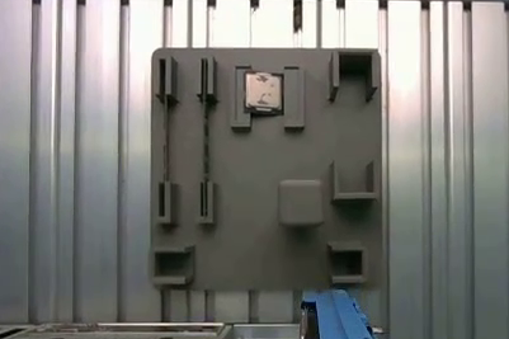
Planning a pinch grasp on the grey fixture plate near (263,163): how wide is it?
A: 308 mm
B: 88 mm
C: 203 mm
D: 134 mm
C
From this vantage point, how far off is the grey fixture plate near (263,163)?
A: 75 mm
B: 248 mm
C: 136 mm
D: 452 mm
D
